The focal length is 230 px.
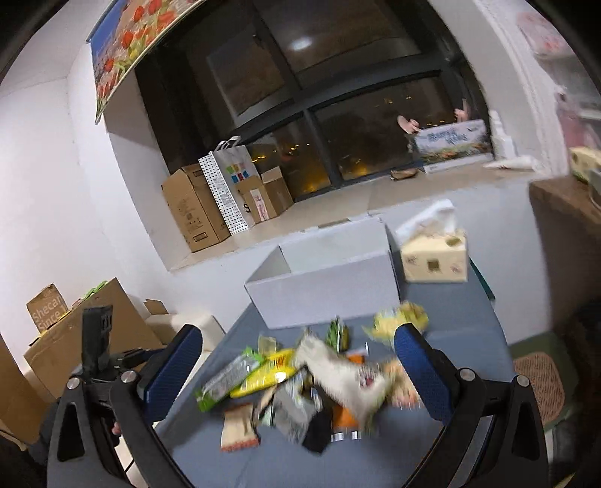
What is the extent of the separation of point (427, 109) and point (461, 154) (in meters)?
0.33

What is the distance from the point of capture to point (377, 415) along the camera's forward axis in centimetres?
22.3

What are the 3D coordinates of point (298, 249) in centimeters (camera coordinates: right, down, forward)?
(0.5, -2.7, 61.4)

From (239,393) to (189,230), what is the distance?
2.981 feet

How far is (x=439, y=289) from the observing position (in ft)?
1.22

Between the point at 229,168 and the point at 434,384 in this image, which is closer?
the point at 434,384

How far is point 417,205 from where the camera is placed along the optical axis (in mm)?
485

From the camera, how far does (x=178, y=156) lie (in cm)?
113.2

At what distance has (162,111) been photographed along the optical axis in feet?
3.25

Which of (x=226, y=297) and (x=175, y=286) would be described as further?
(x=175, y=286)

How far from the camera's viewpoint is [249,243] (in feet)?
2.50

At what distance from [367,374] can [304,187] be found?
1.05m

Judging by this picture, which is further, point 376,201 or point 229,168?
point 229,168

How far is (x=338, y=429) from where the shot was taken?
0.719 feet

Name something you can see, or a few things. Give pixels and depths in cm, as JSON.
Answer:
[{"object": "white open box", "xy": [330, 296], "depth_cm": 40.6}, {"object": "dotted paper bag", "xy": [225, 191], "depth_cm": 95.6}, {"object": "white packet", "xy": [342, 375], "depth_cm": 23.8}, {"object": "yellow bag", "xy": [267, 375], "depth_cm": 34.0}, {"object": "tissue box", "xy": [434, 255], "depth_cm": 36.7}, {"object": "green-edged packet", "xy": [229, 375], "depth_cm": 36.7}]

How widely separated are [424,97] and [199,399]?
4.229ft

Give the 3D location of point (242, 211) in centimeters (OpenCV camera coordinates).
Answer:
(-24.2, -21.4, 99.9)

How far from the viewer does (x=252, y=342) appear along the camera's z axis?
1.542 ft
